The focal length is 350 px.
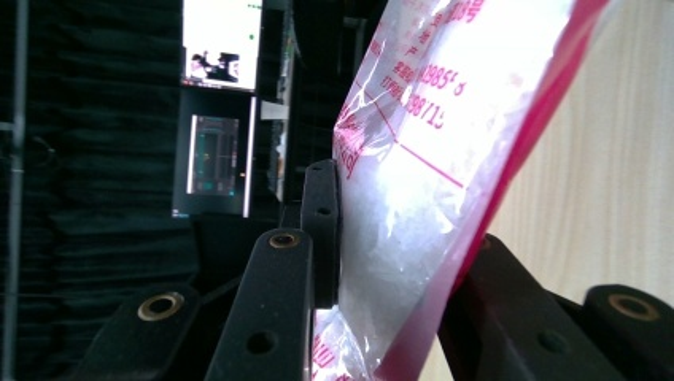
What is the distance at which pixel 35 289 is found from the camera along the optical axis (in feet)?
7.339

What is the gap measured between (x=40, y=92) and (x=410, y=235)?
2.925 meters

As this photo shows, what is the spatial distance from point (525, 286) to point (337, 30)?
1303 millimetres

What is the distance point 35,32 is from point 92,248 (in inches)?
56.00

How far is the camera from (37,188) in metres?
2.209

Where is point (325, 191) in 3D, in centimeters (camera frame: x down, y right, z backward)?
(0.0, -0.3, -9.9)

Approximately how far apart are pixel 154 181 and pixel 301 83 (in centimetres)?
153.1

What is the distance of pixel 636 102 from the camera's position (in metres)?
0.192

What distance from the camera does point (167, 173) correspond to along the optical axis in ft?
7.627

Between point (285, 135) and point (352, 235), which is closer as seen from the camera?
point (352, 235)

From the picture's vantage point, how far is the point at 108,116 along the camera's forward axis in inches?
88.89

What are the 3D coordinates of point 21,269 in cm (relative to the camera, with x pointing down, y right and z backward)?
(50.7, -204.2, -221.7)

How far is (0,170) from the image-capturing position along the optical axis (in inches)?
84.58

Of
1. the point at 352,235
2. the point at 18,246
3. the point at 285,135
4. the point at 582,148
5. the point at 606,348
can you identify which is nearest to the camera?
the point at 606,348

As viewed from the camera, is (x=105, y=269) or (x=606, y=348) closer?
(x=606, y=348)

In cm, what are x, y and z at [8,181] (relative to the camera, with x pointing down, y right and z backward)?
(-5.8, -208.1, -217.3)

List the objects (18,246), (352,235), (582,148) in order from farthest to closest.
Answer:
(18,246) → (582,148) → (352,235)

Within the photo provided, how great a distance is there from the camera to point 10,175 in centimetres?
217.4

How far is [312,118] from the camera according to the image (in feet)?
5.902

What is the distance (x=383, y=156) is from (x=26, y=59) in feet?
9.814

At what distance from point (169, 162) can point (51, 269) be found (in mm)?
1026

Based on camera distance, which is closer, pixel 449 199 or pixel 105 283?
pixel 449 199

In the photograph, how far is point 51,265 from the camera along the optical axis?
7.368 ft
